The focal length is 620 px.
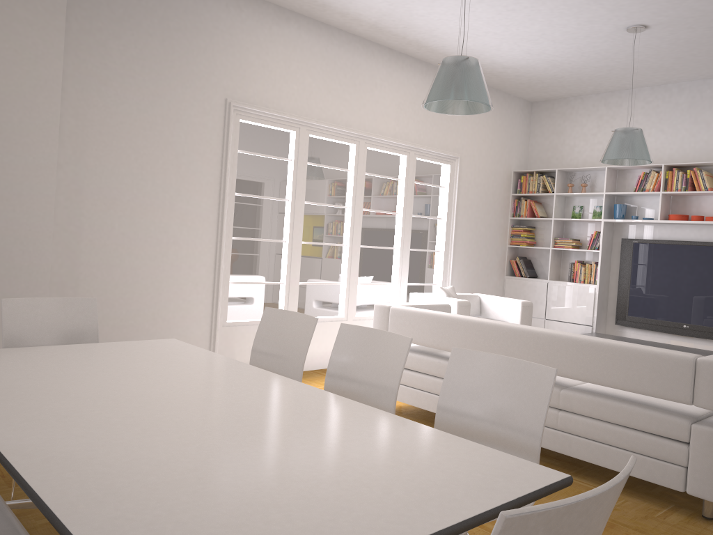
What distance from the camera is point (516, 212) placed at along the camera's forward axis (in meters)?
8.57

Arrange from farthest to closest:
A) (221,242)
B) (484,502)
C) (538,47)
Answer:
(538,47)
(221,242)
(484,502)

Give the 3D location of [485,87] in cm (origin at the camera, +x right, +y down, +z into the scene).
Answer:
(82, -106, 391)

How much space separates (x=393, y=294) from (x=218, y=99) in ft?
9.83

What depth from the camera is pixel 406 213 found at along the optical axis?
7.16m

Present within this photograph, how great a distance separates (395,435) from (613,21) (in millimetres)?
5048

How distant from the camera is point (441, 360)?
452 centimetres

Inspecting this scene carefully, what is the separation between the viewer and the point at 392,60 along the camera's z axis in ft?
22.5

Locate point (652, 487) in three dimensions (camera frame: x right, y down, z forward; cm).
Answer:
(176, 139, 367)

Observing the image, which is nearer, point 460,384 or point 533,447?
point 533,447

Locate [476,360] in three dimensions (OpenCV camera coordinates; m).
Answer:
(0.48, 0.43, 2.49)

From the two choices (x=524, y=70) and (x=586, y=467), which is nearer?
(x=586, y=467)

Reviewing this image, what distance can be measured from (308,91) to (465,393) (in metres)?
4.31

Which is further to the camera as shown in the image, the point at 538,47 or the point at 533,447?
the point at 538,47

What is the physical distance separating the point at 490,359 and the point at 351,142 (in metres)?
4.40

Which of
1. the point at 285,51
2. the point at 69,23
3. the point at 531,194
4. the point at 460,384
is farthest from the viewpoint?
the point at 531,194

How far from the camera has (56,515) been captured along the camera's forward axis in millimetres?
1283

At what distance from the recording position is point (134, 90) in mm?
4907

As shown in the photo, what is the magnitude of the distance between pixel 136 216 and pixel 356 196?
7.98ft

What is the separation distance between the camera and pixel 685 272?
7072 millimetres

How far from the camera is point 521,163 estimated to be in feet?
28.5

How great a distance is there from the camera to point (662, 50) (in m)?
6.29

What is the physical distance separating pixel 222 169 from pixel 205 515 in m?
4.43
